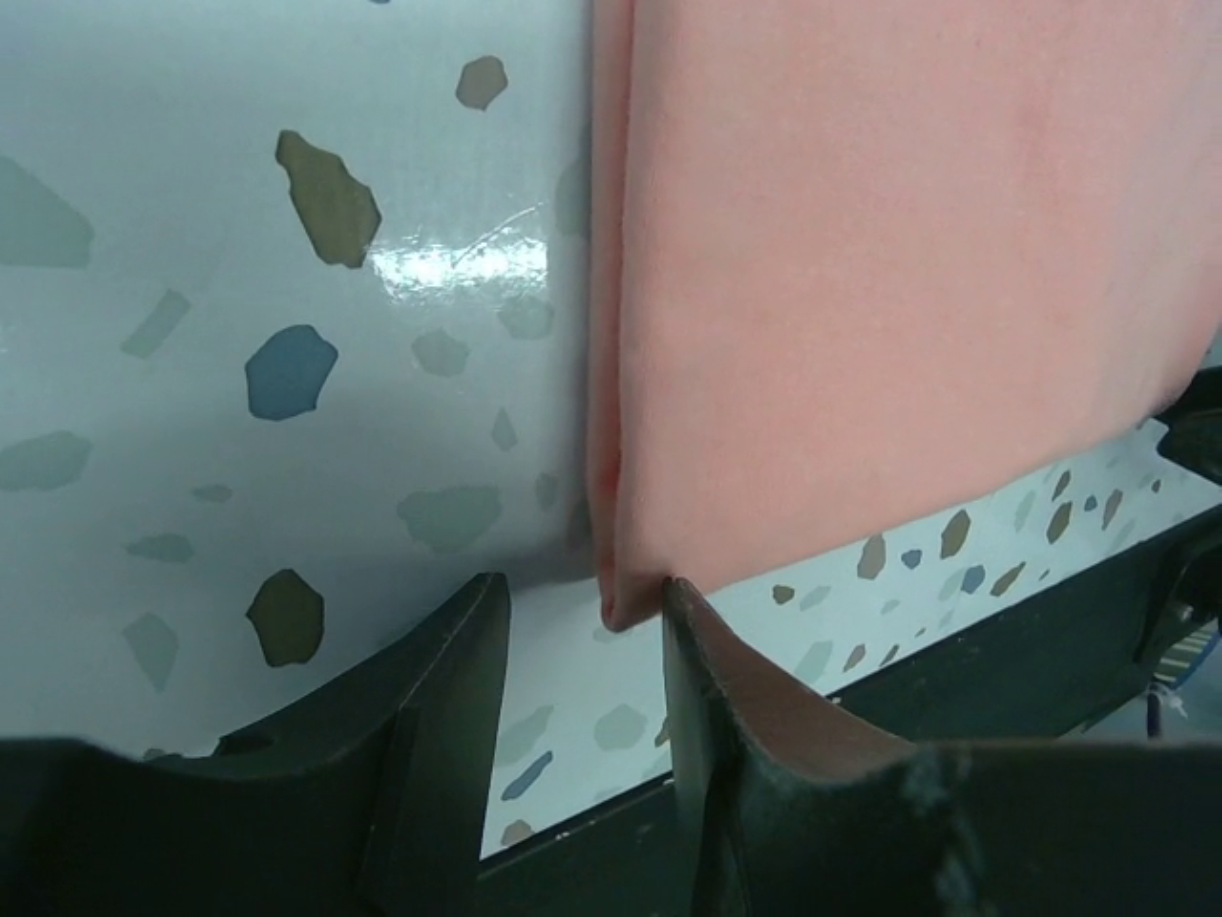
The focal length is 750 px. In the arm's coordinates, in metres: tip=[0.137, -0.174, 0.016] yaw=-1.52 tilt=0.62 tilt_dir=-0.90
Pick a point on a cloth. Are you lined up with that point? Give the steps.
Cloth: pixel (905, 239)
Where the gripper would land if it went straight down: (556, 558)
Error right in the picture ≈ 0.074 m
Error up in the picture ≈ 0.060 m
Picture right, in the arm's axes = (cos(yaw), sin(yaw)) = (cos(-1.52), sin(-1.52)) = (0.051, -0.999)
Picture up, in the arm's axes = (-sin(yaw), cos(yaw)) = (0.999, 0.051)
Move = error right · picture right + error up · picture up = 0.074 · (0.051, -0.999) + 0.060 · (0.999, 0.051) = (0.064, -0.071) m
Target = tip + move = (0.137, -0.174) + (0.064, -0.071) = (0.201, -0.245) m
Distance to move = √(0.064² + (-0.071)²) = 0.096 m
Lined up (within 0.02 m)? 0.096 ≥ 0.02, so no
